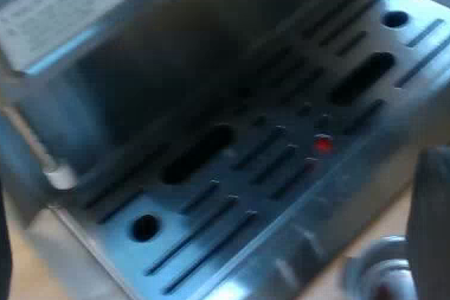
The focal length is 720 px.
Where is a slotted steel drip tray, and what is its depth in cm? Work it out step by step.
Location: (379, 75)
Edge pixels: (241, 67), (368, 221)
Span in pixels = sqrt((368 - 241)^2 + (221 - 67)^2) = 200 px
Physical span: about 12.9 cm
Depth = focal length * physical span / span in pixels = 720 * 12.9 / 200 = 46.4 cm
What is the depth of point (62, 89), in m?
0.405
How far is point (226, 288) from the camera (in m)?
0.371
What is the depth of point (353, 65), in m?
0.464
